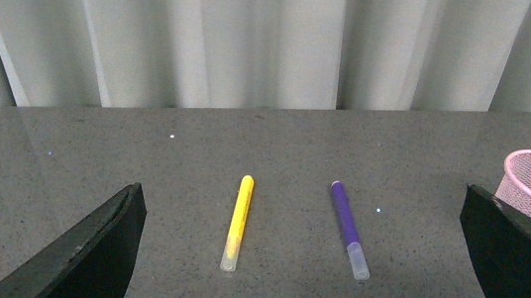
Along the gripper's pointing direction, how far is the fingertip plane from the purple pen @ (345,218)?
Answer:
25.3 centimetres
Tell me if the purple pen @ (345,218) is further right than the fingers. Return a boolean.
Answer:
true
